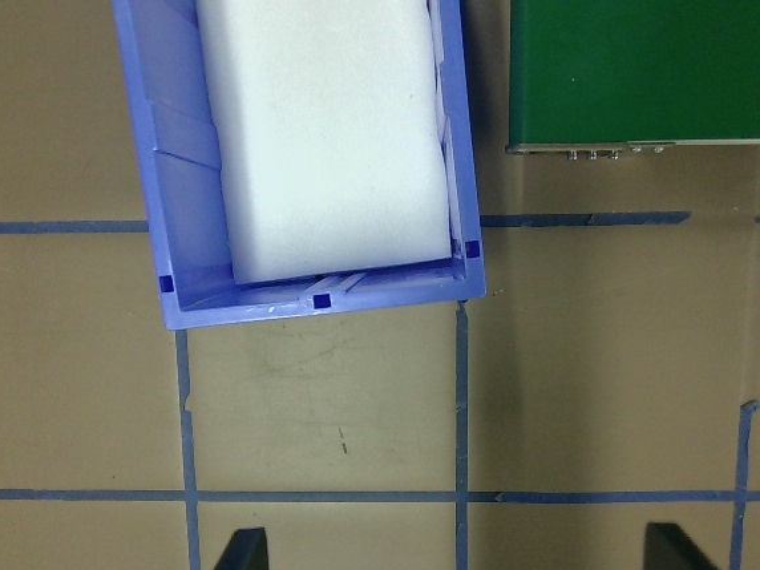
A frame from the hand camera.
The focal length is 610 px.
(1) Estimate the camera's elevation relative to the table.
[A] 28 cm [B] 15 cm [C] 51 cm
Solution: [C] 51 cm
